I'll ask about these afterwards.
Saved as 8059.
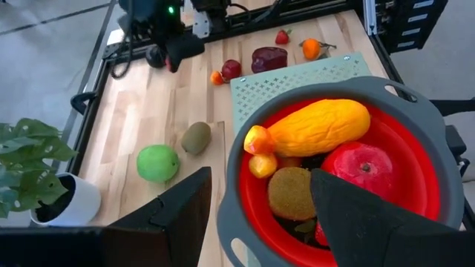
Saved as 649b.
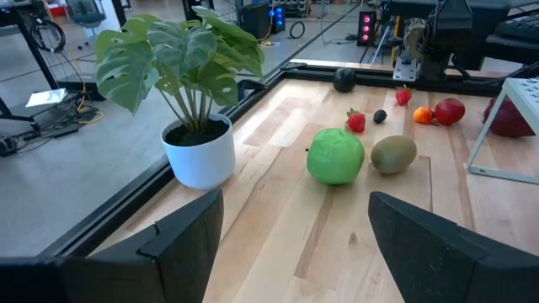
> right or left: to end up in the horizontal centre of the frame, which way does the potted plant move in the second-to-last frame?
Right.
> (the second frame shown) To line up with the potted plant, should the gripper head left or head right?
Left.
